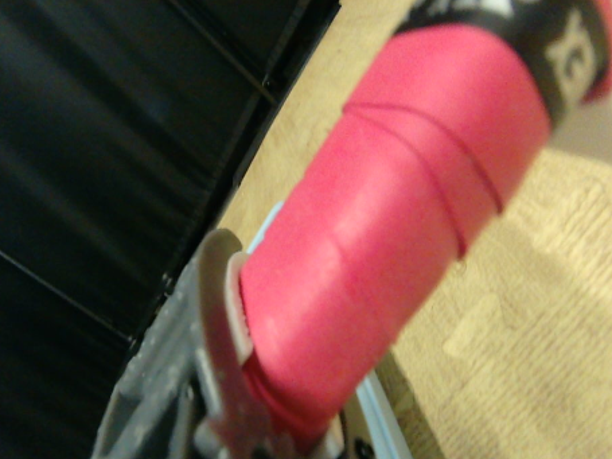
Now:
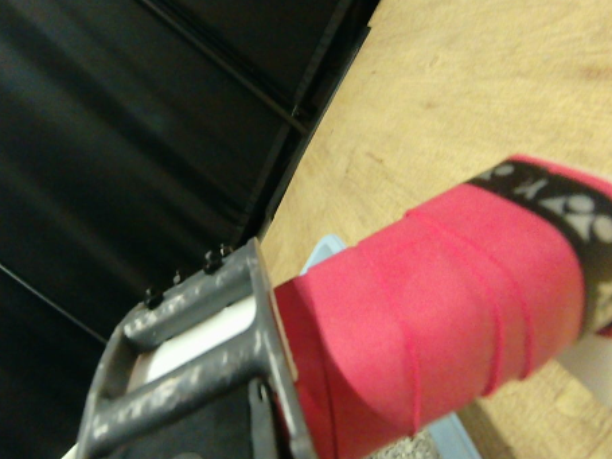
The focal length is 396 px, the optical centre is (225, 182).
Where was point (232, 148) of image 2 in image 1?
[202, 115]
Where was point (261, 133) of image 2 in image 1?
[231, 102]
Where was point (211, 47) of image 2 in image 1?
[186, 12]
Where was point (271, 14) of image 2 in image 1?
out of view
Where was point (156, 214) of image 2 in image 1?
[126, 175]
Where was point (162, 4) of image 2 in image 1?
out of view
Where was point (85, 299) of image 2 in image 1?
[54, 254]
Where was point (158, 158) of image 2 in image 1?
[129, 120]
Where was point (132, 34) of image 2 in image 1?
out of view
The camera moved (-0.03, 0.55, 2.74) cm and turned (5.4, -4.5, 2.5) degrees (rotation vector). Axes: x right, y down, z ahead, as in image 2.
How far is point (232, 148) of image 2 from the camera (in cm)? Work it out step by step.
Match in image 1: (202, 115)
Lens distortion: small
With the camera's turn undone = (202, 115) rotated by (-5.4, 4.5, -2.5) degrees = (231, 153)
Shift in y = 153 − 148 = 5 px, too small to triangulate
Depth ≈ 59.8 cm
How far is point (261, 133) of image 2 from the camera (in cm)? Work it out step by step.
Match in image 1: (231, 102)
Lens distortion: small
With the camera's turn undone = (231, 102) rotated by (-5.4, 4.5, -2.5) degrees = (259, 139)
Shift in y = 139 − 133 = 6 px, too small to triangulate
Depth ≈ 60.1 cm
